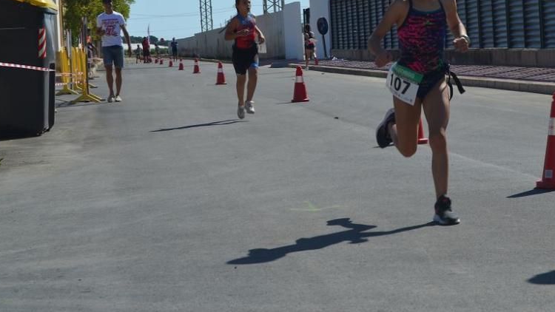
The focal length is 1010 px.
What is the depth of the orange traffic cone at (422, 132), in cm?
1033.6
